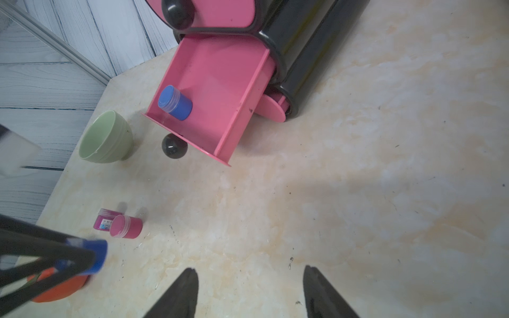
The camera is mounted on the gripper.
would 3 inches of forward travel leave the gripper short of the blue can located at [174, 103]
Yes.

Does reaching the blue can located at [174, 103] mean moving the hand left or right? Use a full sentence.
With respect to the fingers, the blue can located at [174, 103] is located on the left.

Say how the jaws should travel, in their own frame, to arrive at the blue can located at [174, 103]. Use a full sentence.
The gripper should go 4.0 inches left, 2.1 inches up and 7.0 inches forward.

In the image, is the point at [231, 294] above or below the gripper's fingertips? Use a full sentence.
In the image, the point at [231, 294] is below the gripper's fingertips.

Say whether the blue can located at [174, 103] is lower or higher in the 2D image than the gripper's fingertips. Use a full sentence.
In the 2D image, the blue can located at [174, 103] appears higher than the gripper's fingertips.

